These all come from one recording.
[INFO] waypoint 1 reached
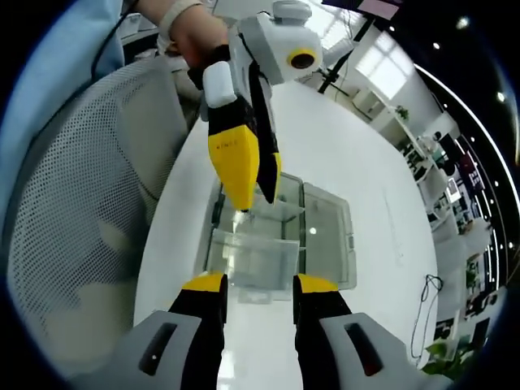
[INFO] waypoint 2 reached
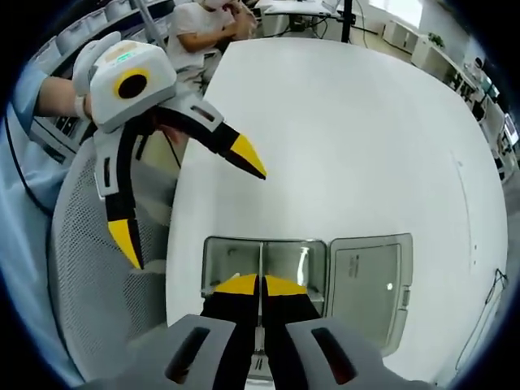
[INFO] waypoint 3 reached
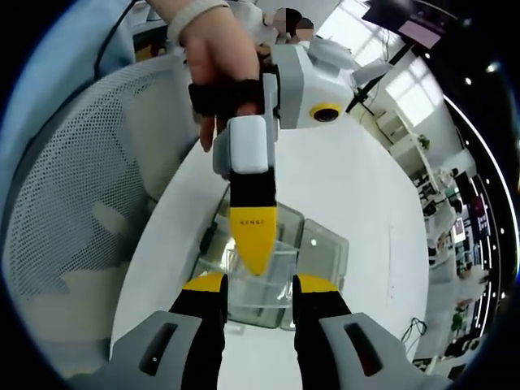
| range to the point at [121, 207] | 7.5 inches |
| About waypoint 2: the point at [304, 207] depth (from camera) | 8.0 inches |
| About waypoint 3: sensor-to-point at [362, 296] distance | 11.2 inches |
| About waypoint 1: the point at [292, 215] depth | 9.5 inches |
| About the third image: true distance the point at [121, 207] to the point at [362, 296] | 18.9 inches |
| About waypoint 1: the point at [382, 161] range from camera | 23.4 inches |
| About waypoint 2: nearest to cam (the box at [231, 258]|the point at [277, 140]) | the box at [231, 258] |
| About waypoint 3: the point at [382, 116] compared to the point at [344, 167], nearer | the point at [344, 167] |
